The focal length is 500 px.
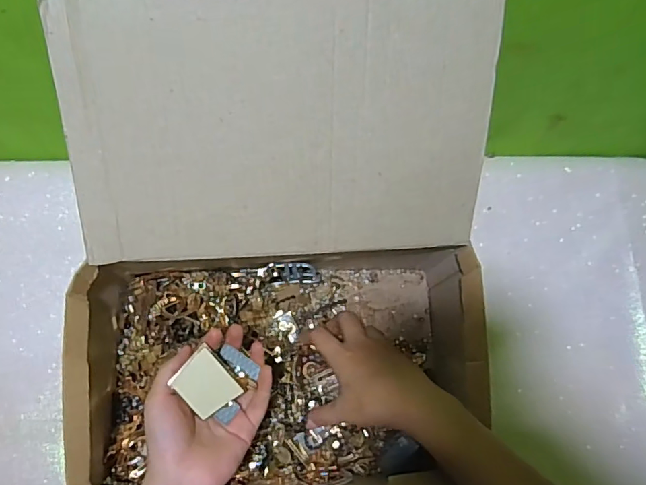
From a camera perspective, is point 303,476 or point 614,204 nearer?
point 303,476

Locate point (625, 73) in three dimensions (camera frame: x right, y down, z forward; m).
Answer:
(0.254, -0.141, 0.465)

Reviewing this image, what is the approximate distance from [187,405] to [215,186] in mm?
170

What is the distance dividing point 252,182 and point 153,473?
22.8 centimetres

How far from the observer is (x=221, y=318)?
464mm

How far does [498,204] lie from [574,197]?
81 millimetres

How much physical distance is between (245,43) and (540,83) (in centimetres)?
27.3

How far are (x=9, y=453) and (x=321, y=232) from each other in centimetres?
35.9

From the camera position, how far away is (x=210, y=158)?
0.383 m

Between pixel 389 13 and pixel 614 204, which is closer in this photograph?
pixel 389 13

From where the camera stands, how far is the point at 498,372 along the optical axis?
54.4cm

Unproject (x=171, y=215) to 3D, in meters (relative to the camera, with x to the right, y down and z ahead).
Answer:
(-0.123, -0.020, 0.393)

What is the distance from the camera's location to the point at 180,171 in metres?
0.384

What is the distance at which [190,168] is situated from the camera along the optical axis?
384 mm

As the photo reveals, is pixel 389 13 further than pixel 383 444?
No

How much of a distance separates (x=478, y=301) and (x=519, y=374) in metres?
0.166

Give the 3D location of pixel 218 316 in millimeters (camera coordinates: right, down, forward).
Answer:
(-102, 73, 464)

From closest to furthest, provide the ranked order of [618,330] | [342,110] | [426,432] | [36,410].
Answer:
[426,432]
[342,110]
[36,410]
[618,330]

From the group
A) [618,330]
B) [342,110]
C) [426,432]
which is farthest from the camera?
[618,330]

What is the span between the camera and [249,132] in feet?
1.249

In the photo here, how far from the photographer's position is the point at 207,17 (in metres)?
0.349

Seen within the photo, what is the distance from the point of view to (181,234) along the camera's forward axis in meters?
0.397

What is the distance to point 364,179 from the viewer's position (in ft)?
1.318
